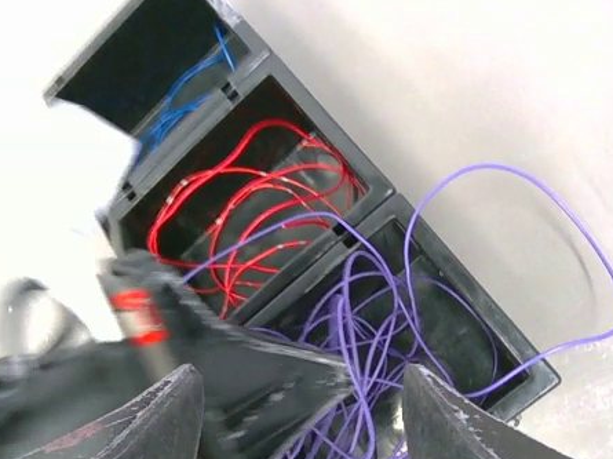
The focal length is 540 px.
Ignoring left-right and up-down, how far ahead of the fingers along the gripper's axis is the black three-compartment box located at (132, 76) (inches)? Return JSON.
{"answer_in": 11.8}

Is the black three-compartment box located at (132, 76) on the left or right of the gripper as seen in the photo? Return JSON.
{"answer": "left"}

